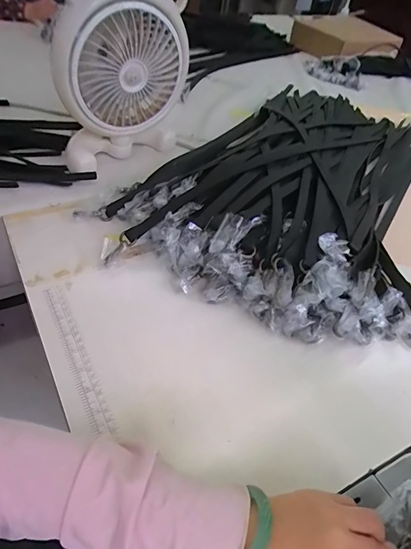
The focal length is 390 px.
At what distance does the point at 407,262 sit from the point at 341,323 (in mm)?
203

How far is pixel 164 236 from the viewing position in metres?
0.49

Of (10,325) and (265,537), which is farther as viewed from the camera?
(10,325)

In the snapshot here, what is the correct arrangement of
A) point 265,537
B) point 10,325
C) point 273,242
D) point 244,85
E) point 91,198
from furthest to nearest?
point 244,85
point 10,325
point 91,198
point 273,242
point 265,537

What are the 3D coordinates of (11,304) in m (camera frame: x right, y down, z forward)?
(-0.392, 0.061, 0.773)

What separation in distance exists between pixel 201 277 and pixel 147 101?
425 mm

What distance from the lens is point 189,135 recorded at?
830 millimetres

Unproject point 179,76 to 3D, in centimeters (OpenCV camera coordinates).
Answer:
(-4.5, -33.7, 67.6)

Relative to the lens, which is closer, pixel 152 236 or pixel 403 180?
pixel 152 236

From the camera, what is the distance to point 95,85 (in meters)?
0.63

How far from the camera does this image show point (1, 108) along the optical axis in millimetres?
882

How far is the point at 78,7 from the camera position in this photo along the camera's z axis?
52.6 cm

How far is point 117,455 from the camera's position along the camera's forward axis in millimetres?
287

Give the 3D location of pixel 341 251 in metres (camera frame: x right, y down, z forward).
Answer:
(0.166, -0.027, 0.479)

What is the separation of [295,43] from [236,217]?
142.7 cm

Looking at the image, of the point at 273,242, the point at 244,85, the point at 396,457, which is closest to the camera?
the point at 396,457

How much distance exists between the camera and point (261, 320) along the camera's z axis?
1.521 feet

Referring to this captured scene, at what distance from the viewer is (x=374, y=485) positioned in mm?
350

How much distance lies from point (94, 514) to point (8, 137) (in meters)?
0.68

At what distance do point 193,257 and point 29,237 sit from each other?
23.9 centimetres

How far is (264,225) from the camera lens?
1.657ft

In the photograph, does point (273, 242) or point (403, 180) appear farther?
point (403, 180)

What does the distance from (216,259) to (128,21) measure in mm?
396
